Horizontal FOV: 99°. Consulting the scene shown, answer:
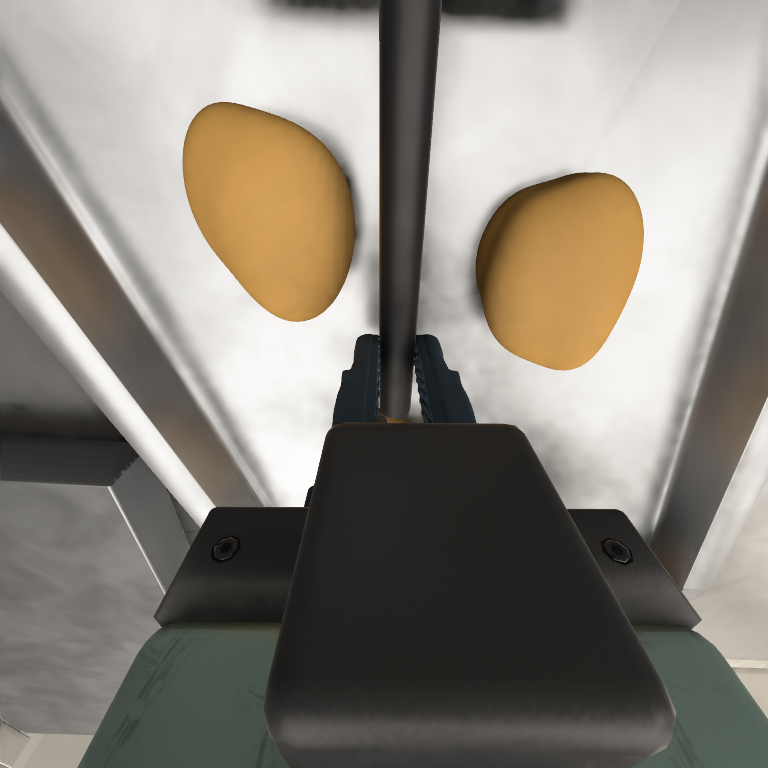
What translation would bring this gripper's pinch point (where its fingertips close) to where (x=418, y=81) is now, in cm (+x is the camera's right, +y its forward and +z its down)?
(0.4, -7.1, -7.2)

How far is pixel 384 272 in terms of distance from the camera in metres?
0.134

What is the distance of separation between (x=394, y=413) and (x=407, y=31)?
144mm

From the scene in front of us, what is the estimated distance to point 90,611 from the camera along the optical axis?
0.923 ft

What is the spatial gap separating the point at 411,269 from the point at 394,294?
0.012 metres

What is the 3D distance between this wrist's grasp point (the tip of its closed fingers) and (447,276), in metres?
0.047

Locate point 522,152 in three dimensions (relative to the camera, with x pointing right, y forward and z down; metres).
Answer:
(0.061, 0.142, -0.102)

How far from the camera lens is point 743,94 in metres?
0.132

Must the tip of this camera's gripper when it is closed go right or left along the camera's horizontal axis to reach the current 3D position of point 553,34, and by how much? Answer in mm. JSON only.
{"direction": "right", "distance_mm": 58}

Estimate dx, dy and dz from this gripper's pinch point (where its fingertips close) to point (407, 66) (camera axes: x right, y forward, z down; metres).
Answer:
(0.000, -0.073, -0.075)

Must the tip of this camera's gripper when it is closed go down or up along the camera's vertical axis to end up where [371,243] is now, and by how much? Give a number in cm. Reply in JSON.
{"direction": "up", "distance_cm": 5.2}

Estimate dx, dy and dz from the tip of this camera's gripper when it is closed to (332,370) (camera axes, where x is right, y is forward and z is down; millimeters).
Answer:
(-38, 32, 10)

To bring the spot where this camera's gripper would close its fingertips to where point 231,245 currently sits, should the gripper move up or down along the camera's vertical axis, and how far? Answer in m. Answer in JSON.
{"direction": "up", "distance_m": 0.039}

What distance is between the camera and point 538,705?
2.4cm

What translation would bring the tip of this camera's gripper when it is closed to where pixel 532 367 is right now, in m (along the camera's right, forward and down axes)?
(0.084, 0.030, 0.008)

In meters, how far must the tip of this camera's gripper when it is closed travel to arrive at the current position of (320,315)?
0.049

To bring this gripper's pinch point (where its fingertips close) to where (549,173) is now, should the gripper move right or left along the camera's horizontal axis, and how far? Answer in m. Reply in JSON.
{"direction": "right", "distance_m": 0.068}

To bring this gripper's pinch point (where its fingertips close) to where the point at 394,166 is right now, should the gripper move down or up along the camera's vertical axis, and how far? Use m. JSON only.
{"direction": "up", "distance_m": 0.056}

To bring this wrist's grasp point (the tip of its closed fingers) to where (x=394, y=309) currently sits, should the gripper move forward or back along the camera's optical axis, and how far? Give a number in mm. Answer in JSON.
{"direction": "back", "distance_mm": 26}
